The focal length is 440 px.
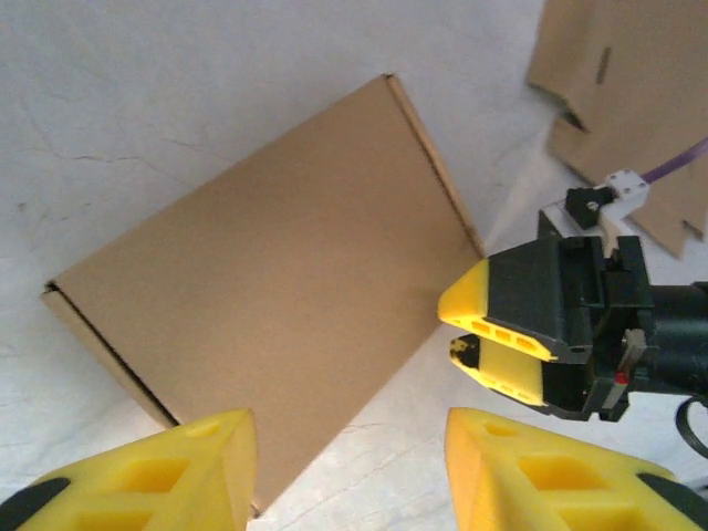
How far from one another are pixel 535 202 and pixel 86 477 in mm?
376

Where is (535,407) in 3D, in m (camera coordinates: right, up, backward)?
(0.116, -0.087, -0.267)

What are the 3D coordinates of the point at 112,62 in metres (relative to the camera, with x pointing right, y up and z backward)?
(-0.115, 0.100, -0.210)

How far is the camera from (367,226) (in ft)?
0.770

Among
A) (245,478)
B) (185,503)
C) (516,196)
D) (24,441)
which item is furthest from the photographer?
(516,196)

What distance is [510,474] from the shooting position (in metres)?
0.064

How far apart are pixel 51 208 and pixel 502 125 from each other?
313mm

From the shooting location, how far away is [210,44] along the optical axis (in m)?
0.233

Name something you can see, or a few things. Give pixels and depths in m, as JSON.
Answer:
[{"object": "box", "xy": [277, 288], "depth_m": 0.209}]

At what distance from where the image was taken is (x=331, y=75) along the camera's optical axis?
27.0 centimetres

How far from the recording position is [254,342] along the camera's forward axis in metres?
0.202

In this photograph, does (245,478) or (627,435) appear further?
(627,435)

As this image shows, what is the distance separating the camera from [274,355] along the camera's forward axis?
0.207 meters

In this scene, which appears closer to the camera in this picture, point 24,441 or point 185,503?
point 185,503

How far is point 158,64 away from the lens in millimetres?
220

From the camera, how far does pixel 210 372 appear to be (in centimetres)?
19.1

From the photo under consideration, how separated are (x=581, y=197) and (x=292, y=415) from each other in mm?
213

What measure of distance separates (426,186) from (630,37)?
1.105 feet
